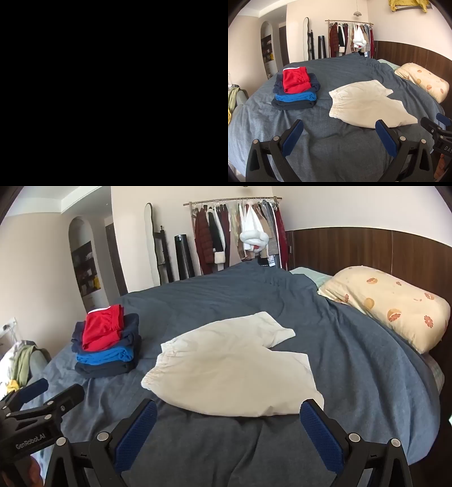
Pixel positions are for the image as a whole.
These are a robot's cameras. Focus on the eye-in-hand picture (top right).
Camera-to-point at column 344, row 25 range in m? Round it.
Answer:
1.4 m
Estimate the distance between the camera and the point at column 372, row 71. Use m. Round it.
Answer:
0.9 m
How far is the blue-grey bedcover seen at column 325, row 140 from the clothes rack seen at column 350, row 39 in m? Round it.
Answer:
1.7 m
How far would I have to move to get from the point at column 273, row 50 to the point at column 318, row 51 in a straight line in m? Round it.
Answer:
2.2 m
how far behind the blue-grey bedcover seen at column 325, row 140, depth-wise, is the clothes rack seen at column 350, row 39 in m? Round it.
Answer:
1.2 m
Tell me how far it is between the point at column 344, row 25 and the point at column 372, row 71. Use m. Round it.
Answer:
1.2 m
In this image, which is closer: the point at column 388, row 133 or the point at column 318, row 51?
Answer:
The point at column 388, row 133
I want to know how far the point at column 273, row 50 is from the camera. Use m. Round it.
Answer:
2.3 m
